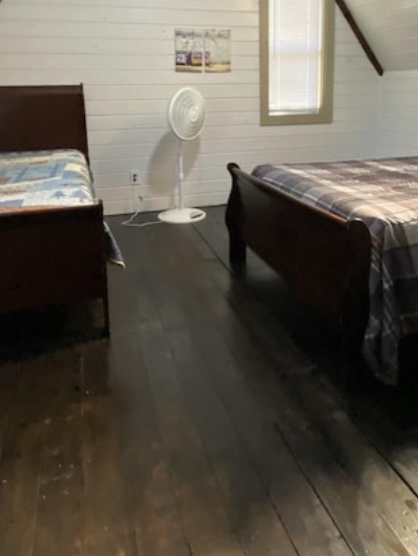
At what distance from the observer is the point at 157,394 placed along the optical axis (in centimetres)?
198

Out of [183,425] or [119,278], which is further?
[119,278]

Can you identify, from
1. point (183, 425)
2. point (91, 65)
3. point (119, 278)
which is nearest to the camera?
point (183, 425)

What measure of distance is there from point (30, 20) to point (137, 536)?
3590 mm

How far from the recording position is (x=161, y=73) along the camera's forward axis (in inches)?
150

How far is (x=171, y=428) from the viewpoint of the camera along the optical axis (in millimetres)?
1812

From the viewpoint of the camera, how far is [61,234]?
2.09 meters

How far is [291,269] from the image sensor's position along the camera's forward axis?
90.1 inches

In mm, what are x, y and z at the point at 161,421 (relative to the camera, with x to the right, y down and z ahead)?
(-169, 479, 1845)

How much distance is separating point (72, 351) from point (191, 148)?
245cm

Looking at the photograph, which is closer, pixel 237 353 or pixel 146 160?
pixel 237 353

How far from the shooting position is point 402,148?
4.29 meters

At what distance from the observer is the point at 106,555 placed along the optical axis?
1407 mm

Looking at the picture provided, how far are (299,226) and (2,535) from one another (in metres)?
1.51

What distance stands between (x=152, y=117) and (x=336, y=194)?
2.39 m

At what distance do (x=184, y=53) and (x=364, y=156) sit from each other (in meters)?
2.17

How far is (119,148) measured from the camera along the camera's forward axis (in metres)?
3.97

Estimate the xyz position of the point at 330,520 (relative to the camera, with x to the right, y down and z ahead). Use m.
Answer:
(0.34, 0.63, 1.47)

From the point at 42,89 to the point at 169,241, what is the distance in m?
1.66

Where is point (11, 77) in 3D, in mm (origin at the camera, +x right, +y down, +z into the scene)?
(-1620, -1646, 3531)

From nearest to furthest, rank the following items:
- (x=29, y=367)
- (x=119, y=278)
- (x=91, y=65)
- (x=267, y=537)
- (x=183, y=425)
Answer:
(x=267, y=537), (x=183, y=425), (x=29, y=367), (x=119, y=278), (x=91, y=65)

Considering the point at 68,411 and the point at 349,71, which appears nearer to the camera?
the point at 68,411

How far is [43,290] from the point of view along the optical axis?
85.5 inches
